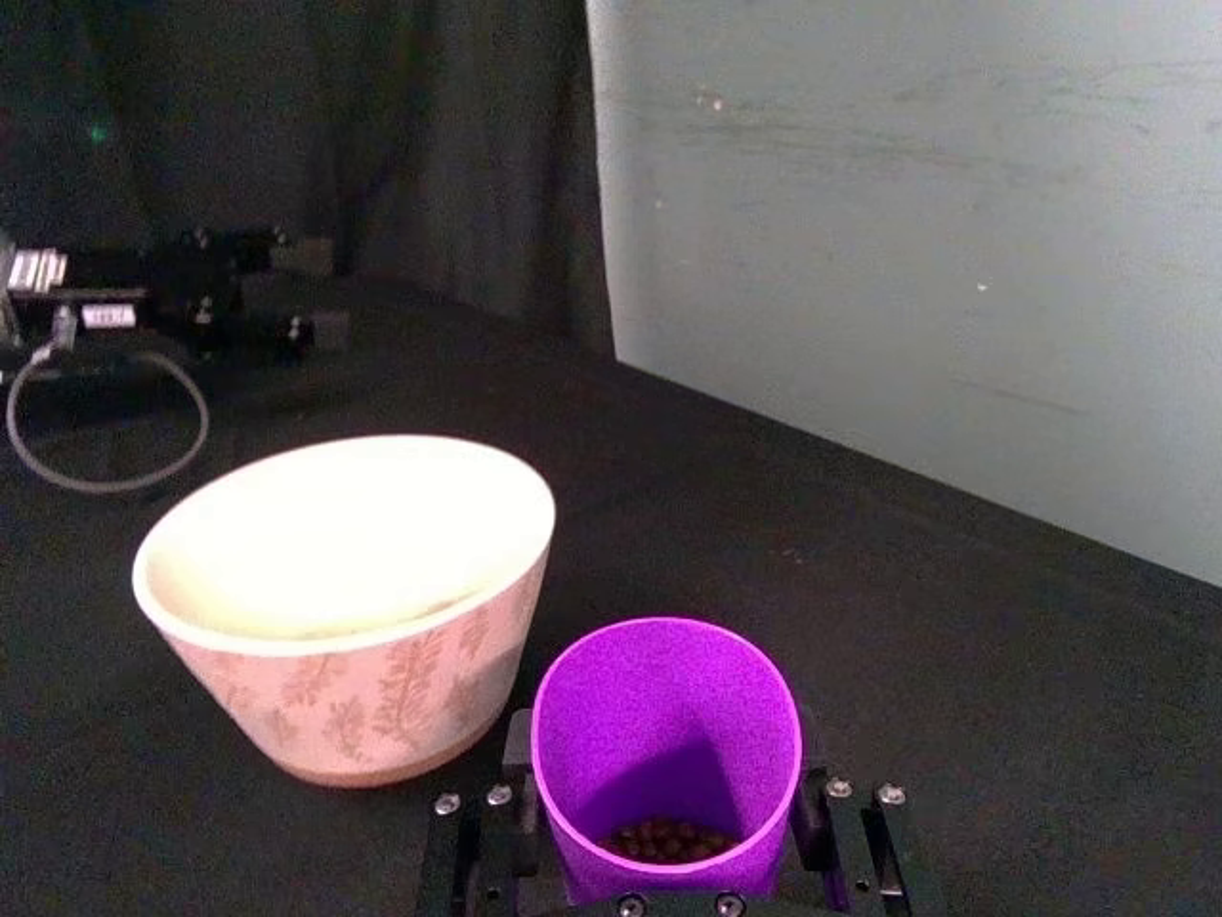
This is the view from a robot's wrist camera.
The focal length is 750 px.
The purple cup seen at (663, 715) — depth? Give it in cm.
16.9 centimetres

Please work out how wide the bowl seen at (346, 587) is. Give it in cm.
12.9 centimetres

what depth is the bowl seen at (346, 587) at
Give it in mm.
309 millimetres

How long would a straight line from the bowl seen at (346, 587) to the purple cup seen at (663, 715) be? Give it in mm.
185 millimetres

